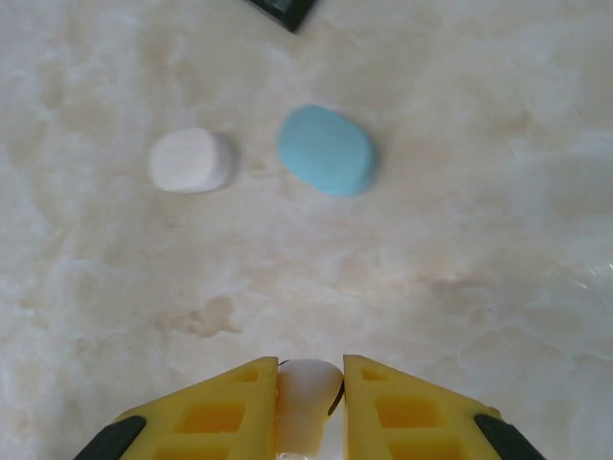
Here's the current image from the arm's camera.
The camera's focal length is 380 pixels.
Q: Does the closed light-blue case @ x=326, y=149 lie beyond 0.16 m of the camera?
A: yep
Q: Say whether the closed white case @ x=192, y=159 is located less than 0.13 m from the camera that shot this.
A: nope
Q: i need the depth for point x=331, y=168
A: 0.203 m
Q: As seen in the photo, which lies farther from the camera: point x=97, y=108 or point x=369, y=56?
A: point x=97, y=108
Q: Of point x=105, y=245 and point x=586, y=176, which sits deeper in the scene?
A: point x=105, y=245
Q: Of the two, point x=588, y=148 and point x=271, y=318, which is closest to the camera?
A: point x=588, y=148
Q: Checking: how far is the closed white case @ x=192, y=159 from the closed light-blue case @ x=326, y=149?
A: 0.093 m
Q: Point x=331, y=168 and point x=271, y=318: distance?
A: 0.105 m
